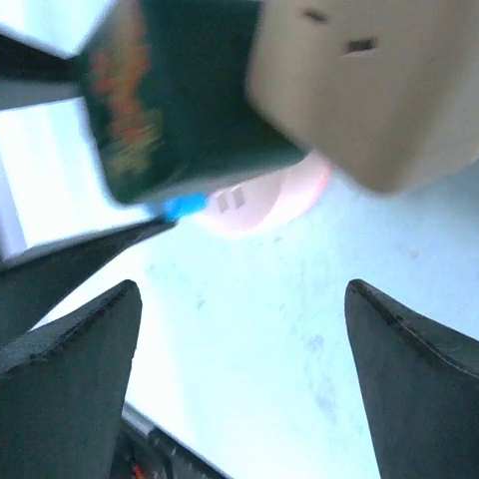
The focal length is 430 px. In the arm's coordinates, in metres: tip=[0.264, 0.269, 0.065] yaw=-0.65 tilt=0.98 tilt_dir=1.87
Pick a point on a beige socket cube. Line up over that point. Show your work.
Beige socket cube: pixel (390, 80)
Where the gripper would land: (354, 245)
Error right in the picture: about 0.052 m
Error up in the picture: about 0.069 m
Picture right, in the arm's axes = (cos(yaw), sin(yaw)) = (cos(-0.65), sin(-0.65)) = (0.796, -0.605)
Picture up, in the arm's axes = (-sin(yaw), cos(yaw)) = (0.605, 0.796)
Move = error right * picture right + error up * picture up = 0.052 * (0.796, -0.605) + 0.069 * (0.605, 0.796) = (0.083, 0.023) m
New position = tip + move = (0.264, 0.269) + (0.083, 0.023) = (0.347, 0.292) m
Distance to move = sqrt(0.083^2 + 0.023^2) = 0.086 m
Lined up to begin with (within 0.02 m)? 0.086 >= 0.02, so no
